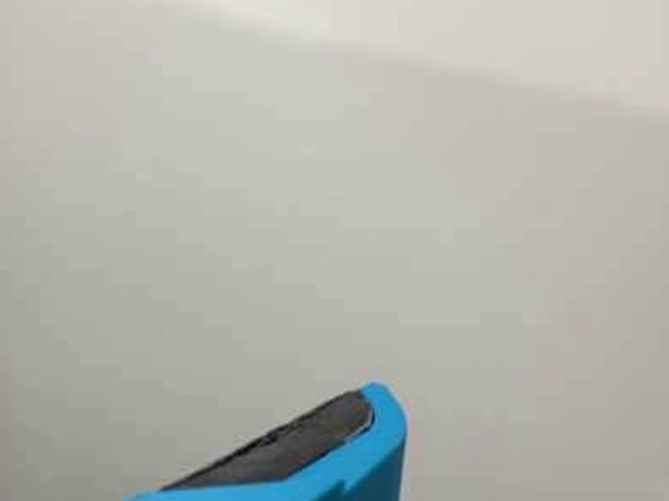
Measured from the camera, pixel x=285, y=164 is 81.9 centimetres away.
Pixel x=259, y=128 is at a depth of 82.4 centimetres.
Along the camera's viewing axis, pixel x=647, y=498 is 78.6 centimetres out.
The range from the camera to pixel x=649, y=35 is 86.3 centimetres.
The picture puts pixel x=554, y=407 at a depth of 79.4 centimetres.
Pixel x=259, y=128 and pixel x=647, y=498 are 54.5 centimetres apart.
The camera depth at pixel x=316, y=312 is 79.5 centimetres.
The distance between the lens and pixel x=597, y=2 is 86.6 centimetres.
